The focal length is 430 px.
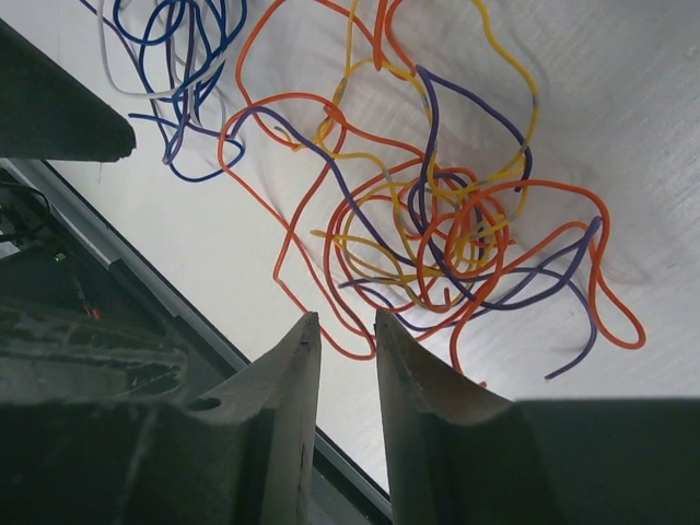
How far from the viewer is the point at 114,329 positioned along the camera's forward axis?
75mm

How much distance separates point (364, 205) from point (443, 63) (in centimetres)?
6.2

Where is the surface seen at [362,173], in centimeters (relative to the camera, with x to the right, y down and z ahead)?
(0.5, -3.8, 17.2)

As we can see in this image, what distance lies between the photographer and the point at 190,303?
11.38 inches

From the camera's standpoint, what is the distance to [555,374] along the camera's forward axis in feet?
0.55

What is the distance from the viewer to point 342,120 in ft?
0.54

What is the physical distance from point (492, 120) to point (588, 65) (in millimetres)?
30

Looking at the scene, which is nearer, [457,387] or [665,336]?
[457,387]

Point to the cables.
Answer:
[438,241]

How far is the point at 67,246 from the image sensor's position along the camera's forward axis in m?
0.33

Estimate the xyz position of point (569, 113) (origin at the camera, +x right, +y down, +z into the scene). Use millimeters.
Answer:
(65, -47, 127)

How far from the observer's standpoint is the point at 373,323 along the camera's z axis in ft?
0.68

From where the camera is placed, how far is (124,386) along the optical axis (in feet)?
0.27

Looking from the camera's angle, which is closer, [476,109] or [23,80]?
[23,80]

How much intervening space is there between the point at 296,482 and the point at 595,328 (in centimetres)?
11.9

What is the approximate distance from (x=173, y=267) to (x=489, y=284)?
207 millimetres

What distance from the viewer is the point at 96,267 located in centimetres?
33.1

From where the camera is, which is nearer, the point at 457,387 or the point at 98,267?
the point at 457,387
